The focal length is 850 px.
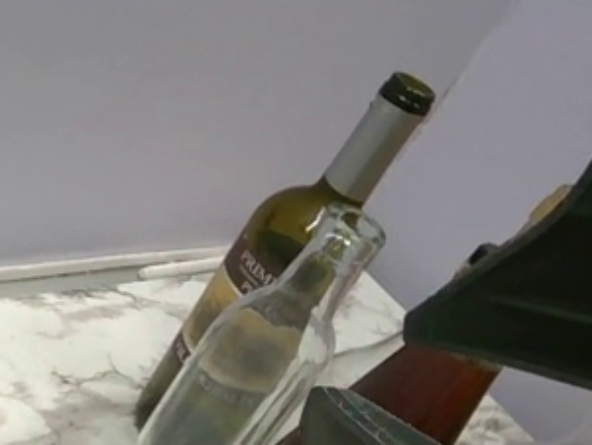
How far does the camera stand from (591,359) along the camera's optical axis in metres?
0.32

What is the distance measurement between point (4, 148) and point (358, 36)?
0.34 m

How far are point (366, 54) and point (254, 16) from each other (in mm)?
169

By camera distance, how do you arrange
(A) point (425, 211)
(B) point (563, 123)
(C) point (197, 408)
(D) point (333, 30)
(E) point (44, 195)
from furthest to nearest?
(A) point (425, 211) > (B) point (563, 123) > (D) point (333, 30) > (E) point (44, 195) > (C) point (197, 408)

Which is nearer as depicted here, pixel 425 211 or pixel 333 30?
pixel 333 30

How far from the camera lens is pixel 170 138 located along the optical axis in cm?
69.2

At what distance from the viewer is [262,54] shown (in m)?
0.70

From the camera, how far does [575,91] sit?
892 mm

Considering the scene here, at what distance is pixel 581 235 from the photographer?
313 mm

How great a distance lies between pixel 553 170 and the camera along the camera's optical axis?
0.90m

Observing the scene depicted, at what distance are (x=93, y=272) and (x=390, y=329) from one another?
334mm

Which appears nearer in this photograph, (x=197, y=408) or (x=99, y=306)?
(x=197, y=408)

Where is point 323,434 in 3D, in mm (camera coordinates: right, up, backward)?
(4, -35, -143)

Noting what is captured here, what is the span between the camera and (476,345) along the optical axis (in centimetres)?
33.5

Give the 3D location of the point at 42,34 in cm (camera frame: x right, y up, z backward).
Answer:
(-16.0, 12.0, -53.0)

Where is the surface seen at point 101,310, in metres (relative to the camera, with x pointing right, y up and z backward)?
(-0.157, -0.070, -0.673)

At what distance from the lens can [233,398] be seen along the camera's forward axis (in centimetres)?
41.2

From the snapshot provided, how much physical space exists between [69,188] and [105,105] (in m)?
0.08

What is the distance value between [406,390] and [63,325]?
34.8 cm

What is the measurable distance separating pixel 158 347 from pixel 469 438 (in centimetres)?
31.6

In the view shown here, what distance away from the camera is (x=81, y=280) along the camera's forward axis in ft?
2.27

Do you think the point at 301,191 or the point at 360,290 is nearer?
the point at 301,191

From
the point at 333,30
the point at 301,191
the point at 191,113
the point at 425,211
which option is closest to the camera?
the point at 301,191
